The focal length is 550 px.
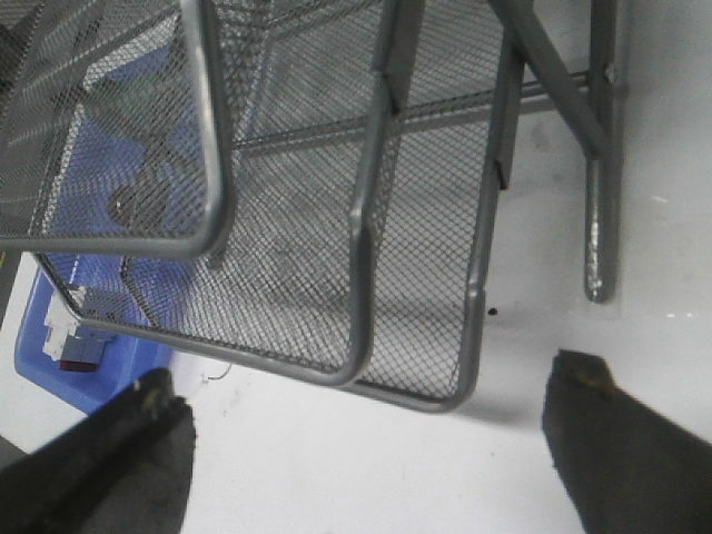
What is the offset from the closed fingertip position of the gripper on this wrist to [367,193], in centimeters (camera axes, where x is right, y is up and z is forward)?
(0.1, 4.8, 2.4)

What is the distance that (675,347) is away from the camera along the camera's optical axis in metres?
0.202

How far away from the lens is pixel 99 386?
46.2cm

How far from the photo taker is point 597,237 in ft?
0.727

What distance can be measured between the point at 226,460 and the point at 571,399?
293 mm

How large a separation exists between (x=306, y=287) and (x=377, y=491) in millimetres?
109

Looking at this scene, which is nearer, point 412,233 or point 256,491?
point 412,233

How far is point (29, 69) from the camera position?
11.96 inches

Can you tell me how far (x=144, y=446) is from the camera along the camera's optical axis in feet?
0.315

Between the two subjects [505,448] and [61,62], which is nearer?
[505,448]

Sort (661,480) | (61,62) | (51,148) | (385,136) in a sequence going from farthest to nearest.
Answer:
(61,62)
(51,148)
(385,136)
(661,480)

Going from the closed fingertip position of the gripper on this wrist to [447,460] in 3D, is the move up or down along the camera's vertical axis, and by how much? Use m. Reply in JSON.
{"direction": "down", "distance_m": 0.061}

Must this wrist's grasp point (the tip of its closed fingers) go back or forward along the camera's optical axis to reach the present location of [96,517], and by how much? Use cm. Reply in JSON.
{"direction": "back", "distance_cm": 3.6}

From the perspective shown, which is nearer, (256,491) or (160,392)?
(160,392)

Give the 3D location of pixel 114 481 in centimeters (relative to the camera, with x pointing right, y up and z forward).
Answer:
(-3.7, -3.5, 8.6)

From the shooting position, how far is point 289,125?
0.382 meters

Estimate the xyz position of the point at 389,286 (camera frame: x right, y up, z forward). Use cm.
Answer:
(2.0, -1.7, 29.5)

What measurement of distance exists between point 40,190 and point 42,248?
38mm

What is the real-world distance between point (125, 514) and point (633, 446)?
0.080 meters

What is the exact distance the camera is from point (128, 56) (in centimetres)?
20.9

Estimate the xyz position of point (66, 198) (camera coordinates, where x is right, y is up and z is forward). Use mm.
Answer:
(-113, 22, 217)

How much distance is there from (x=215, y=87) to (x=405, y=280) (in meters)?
0.192

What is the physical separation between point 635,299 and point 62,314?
0.459 meters

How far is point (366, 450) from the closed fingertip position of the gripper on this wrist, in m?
0.175

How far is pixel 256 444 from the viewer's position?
333 mm

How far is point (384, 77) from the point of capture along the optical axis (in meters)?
0.143

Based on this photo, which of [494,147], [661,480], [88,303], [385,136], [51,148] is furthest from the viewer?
[88,303]
